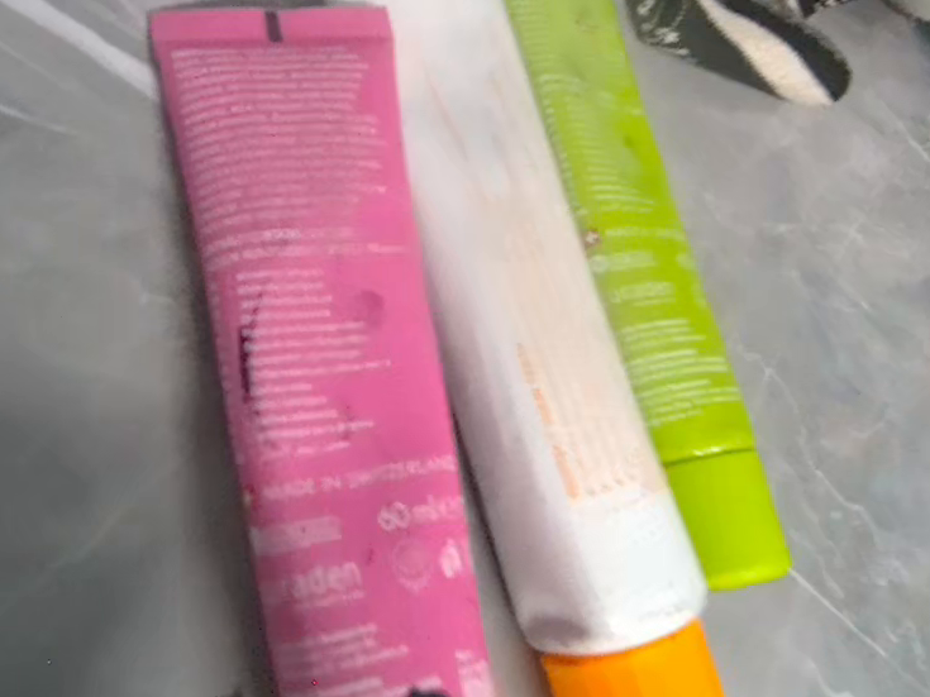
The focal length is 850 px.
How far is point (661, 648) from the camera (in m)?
0.145
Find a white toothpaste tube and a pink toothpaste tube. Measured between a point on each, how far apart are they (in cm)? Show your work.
White toothpaste tube: pixel (580, 507), depth ≈ 14.5 cm
Pink toothpaste tube: pixel (276, 80), depth ≈ 14.7 cm
Offset across the image ≈ 8.6 cm
Depth offset = 14.7 - 14.5 = 0.2 cm
Straight-line distance = sqrt(offset across the image^2 + depth offset^2) = sqrt(8.6^2 + 0.2^2) = 8.6 cm
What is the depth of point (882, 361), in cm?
27.1
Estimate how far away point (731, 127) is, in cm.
26.2
